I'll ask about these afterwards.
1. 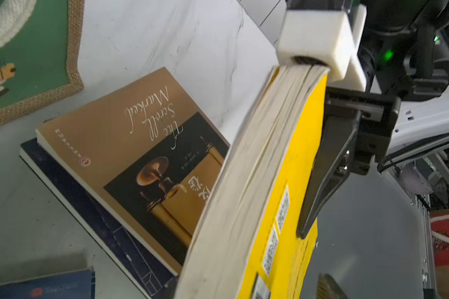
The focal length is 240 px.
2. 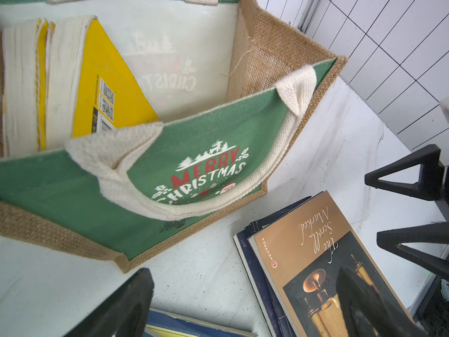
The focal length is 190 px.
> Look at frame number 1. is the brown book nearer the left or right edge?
left
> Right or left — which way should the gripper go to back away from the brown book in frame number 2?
left
